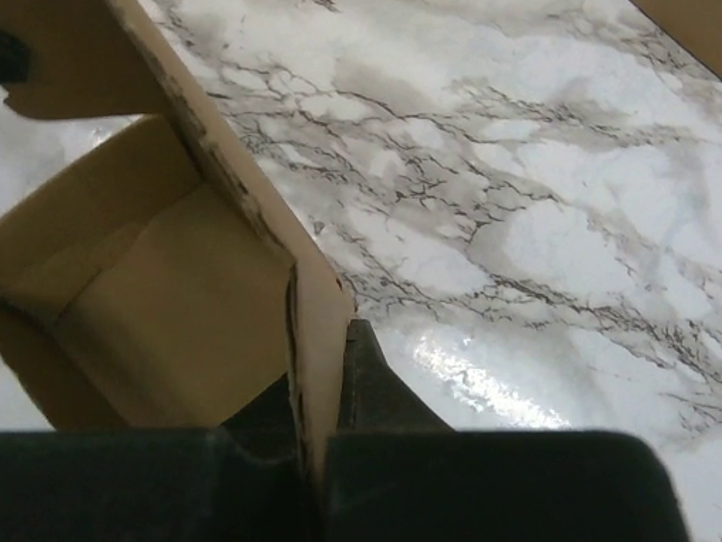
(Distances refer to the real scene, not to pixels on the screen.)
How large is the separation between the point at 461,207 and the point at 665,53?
143 millimetres

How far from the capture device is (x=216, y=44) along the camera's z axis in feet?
0.936

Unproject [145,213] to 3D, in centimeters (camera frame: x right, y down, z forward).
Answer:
(-10.1, -2.7, 26.2)

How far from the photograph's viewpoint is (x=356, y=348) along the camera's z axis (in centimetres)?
11.9

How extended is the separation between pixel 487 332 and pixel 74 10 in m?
0.207

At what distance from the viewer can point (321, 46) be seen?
28.7 cm

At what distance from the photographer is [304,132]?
0.915ft

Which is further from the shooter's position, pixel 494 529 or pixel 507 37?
pixel 507 37

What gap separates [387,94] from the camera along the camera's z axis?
0.283 meters

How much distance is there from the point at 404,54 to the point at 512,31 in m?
0.060

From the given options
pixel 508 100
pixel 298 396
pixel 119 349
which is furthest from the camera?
pixel 508 100

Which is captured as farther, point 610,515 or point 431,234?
point 431,234

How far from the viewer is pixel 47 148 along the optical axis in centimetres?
27.5

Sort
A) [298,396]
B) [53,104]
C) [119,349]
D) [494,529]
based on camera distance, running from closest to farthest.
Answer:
[494,529]
[298,396]
[53,104]
[119,349]

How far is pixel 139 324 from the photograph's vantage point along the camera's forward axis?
259 millimetres

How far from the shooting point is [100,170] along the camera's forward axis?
0.741ft

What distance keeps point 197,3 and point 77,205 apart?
13.1 cm

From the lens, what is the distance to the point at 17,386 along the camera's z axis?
0.843ft

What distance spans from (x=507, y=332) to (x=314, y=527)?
0.728 ft

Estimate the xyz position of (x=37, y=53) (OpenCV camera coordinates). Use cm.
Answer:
(-9.2, -6.2, 15.7)

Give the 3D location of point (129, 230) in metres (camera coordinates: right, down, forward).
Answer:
(-0.108, -0.019, 0.262)

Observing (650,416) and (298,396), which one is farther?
(650,416)

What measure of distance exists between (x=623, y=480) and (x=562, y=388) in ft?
0.815
